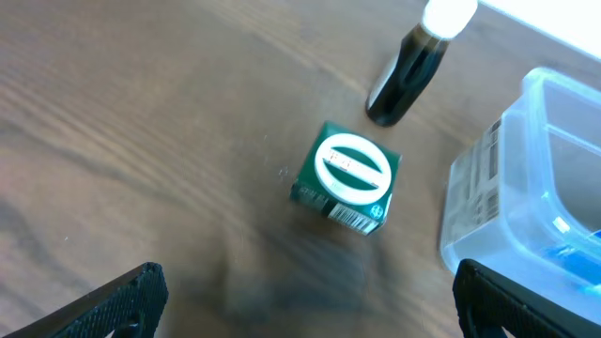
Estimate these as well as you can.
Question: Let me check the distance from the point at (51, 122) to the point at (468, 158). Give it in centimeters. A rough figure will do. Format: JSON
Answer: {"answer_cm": 31}

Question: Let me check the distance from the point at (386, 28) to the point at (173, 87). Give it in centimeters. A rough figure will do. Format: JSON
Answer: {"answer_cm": 26}

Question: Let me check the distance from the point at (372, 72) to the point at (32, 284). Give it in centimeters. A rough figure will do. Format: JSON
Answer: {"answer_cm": 31}

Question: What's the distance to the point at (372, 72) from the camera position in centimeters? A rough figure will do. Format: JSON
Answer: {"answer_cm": 32}

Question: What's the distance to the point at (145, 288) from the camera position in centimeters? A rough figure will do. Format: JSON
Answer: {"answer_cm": 8}

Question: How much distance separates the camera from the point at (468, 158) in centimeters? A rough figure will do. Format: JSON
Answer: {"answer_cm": 24}

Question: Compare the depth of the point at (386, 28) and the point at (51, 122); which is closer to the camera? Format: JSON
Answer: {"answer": "point at (51, 122)"}

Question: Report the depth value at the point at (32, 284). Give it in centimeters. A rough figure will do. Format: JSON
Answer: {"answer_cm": 16}

